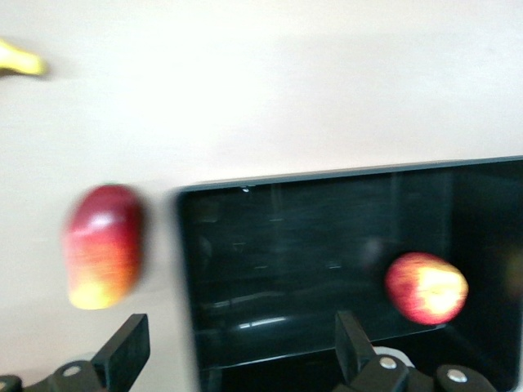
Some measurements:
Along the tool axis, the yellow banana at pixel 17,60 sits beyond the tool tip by 11 cm.
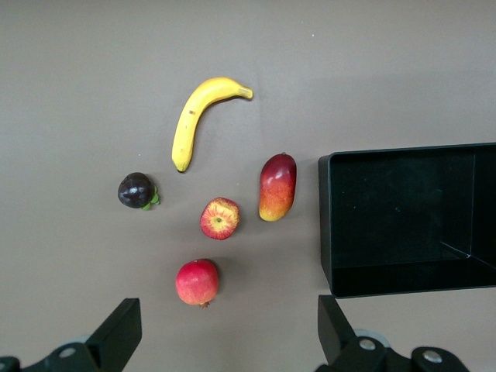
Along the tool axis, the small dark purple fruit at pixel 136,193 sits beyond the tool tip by 35 cm.
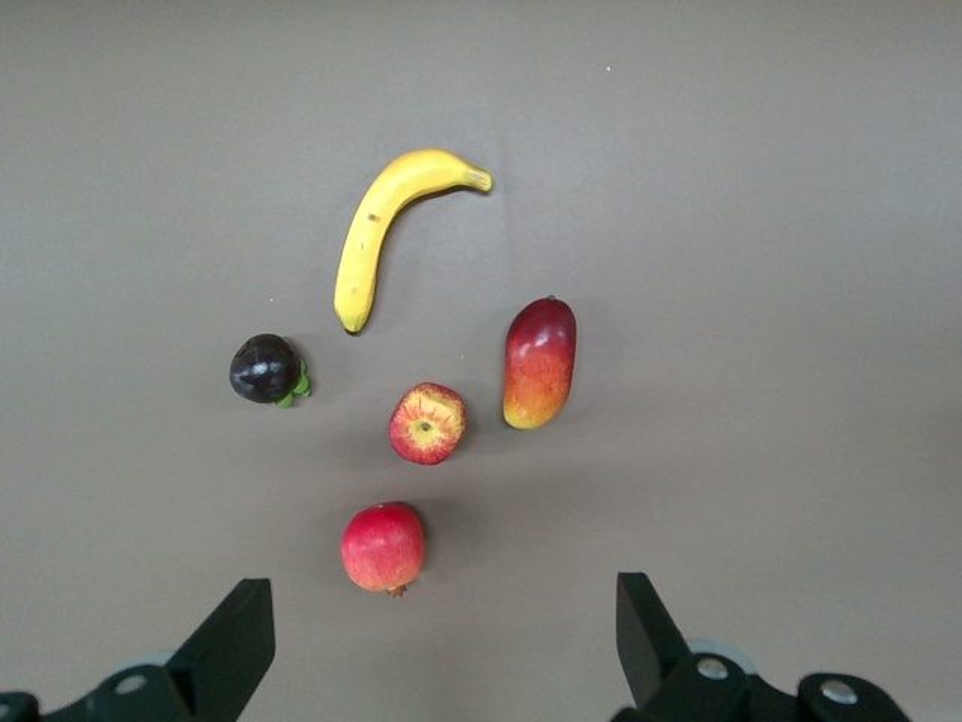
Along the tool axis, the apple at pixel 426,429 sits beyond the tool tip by 35 cm.
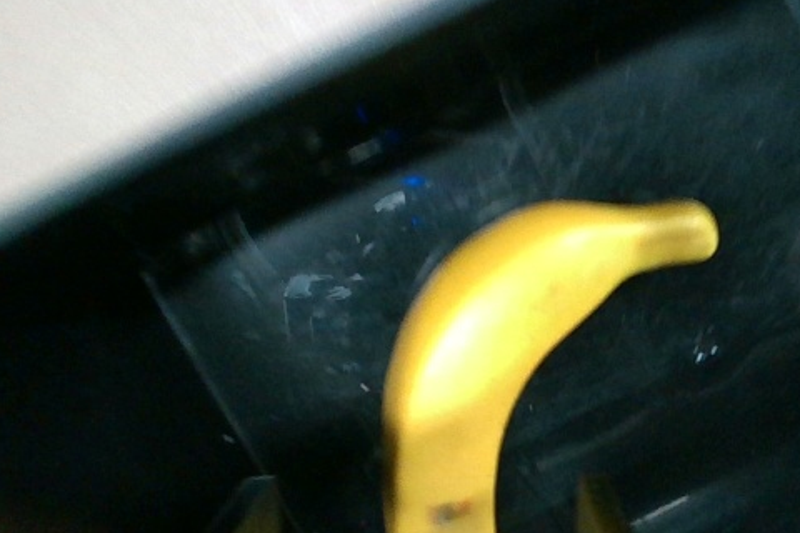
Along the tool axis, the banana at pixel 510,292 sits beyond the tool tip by 1 cm.
